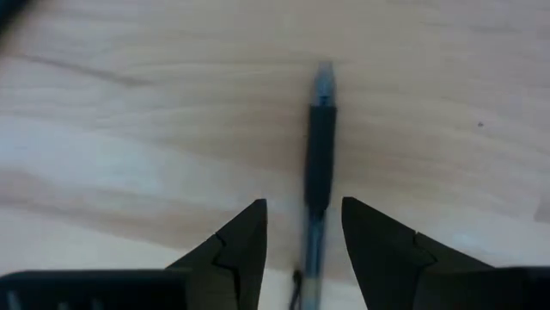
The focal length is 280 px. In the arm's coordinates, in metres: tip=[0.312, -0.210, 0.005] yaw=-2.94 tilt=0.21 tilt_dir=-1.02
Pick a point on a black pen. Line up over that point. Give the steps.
Black pen: at (319, 164)
Spot straight below the gripper: (302, 199)
Error right in the picture ≈ 0.007 m
Error up in the picture ≈ 0.016 m
Picture right, in the arm's axes = (cos(yaw), sin(yaw)) = (cos(-2.94), sin(-2.94)) = (-0.980, -0.200)
Picture up, in the arm's axes = (-sin(yaw), cos(yaw)) = (0.200, -0.980)
Move = error right · picture right + error up · picture up = 0.007 · (-0.980, -0.200) + 0.016 · (0.200, -0.980) = (-0.004, -0.017) m
Goal = tip + move = (0.312, -0.210) + (-0.004, -0.017) = (0.308, -0.227) m
Length of the move = √((-0.004)² + (-0.017)²) = 0.017 m
Already lined up (within 0.02 m)? 0.017 < 0.02, so yes
